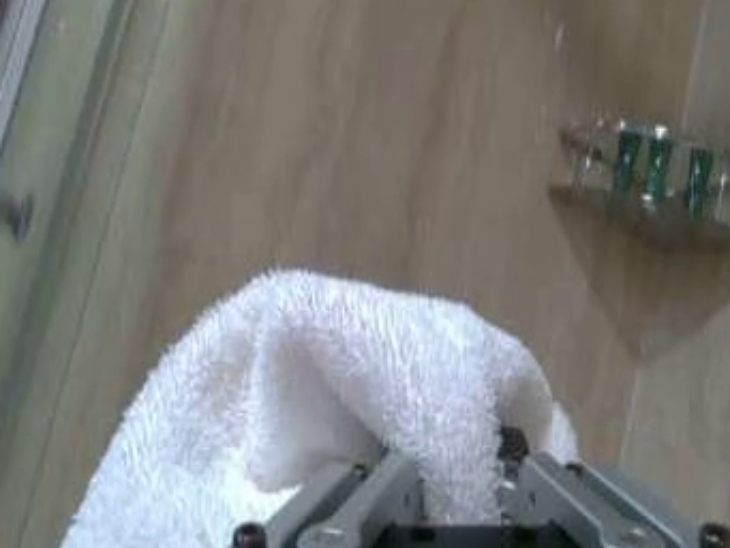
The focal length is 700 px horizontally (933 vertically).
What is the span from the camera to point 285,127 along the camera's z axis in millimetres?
927

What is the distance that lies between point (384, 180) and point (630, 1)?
0.46 metres

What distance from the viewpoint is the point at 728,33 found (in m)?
1.00

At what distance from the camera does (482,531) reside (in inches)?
5.78

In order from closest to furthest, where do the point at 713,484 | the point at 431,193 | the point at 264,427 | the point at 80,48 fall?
the point at 264,427 → the point at 80,48 → the point at 713,484 → the point at 431,193

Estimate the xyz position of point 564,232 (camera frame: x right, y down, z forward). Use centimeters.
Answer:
(30.1, -4.6, 101.5)

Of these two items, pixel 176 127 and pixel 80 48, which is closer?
pixel 80 48

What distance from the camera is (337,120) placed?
94.2 cm

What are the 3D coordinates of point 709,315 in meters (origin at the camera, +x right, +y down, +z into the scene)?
(0.464, 0.043, 0.896)

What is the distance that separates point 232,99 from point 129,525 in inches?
30.68

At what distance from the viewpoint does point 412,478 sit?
17.0 centimetres

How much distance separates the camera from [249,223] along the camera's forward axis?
0.91m

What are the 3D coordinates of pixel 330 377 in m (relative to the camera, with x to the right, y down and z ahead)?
(-0.008, 0.020, 0.183)

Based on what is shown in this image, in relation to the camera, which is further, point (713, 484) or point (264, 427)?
point (713, 484)

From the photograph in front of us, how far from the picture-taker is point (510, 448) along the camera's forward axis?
18.3cm

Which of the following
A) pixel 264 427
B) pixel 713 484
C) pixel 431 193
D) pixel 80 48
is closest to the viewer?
pixel 264 427

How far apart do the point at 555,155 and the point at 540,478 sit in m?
0.90

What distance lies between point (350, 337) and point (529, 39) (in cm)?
90.4

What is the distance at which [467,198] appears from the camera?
98.0 centimetres

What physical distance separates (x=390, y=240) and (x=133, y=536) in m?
0.80

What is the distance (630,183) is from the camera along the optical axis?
3.131 feet

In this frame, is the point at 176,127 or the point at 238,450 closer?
the point at 238,450

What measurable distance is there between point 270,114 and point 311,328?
76.6cm
